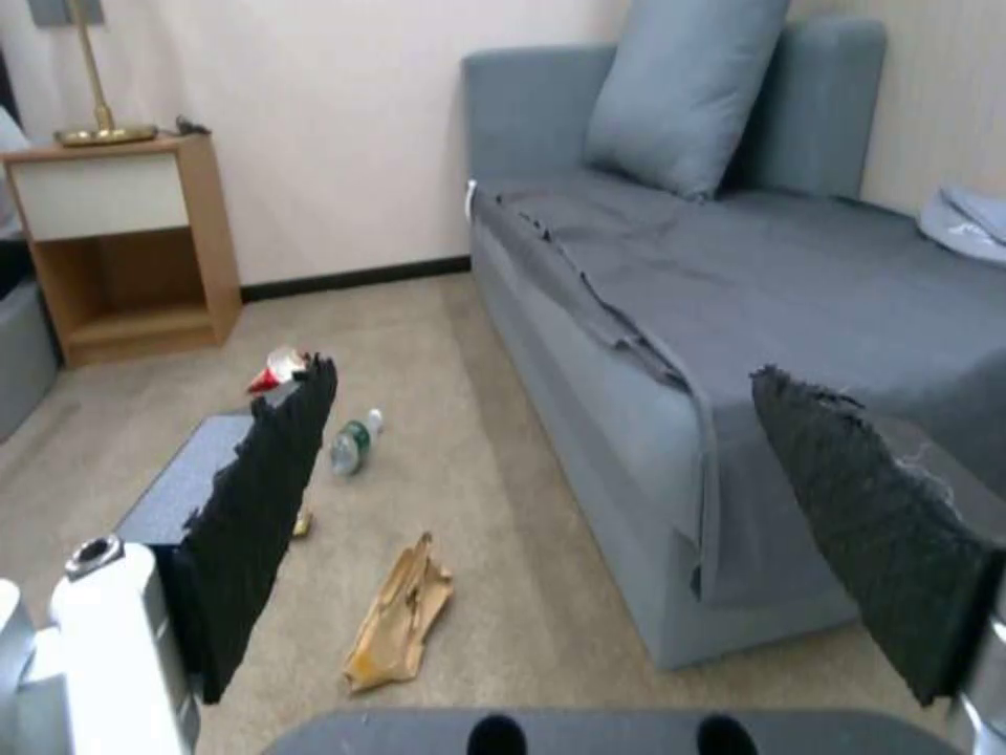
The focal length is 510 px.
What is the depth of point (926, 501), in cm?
7.9
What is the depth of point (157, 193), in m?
1.351
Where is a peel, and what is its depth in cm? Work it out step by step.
Location: (397, 620)
Edges: (372, 605), (431, 631)
Size in pixels = sqrt((431 - 372)^2 + (631 - 605)^2) = 64 px
True size: about 8.4 cm
Depth = focal length * true size / size in pixels = 510 * 8.4 / 64 = 66.9 cm
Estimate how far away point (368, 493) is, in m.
0.959
